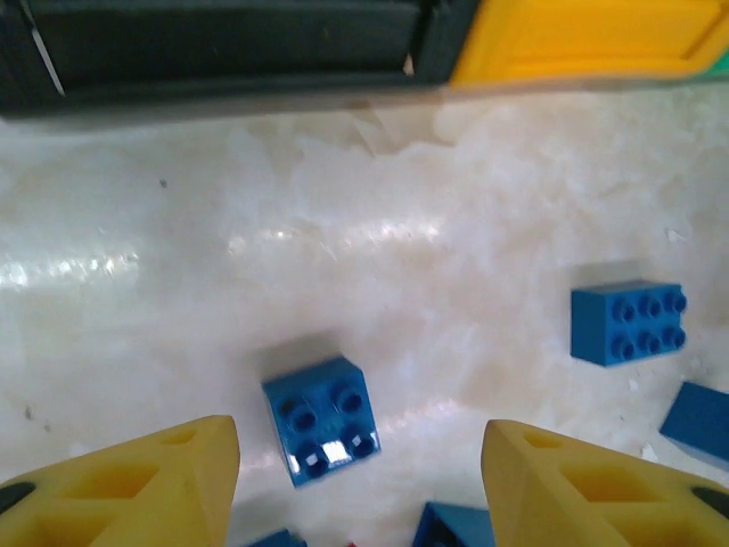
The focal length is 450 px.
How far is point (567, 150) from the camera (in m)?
0.196
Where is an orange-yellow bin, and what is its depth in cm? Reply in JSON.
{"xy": [581, 40], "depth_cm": 14.5}
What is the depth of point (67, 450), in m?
0.136
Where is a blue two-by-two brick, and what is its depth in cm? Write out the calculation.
Position in the image: (322, 419)
Edges: (307, 367), (340, 466)
Size in pixels = sqrt((340 - 307)^2 + (466 - 367)^2) = 104 px
Physical size ≈ 3.5 cm
Depth = focal length * physical size / size in pixels = 450 * 3.5 / 104 = 15.1 cm
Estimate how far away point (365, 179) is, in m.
0.164
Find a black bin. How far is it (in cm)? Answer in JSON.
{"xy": [228, 46], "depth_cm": 10.7}
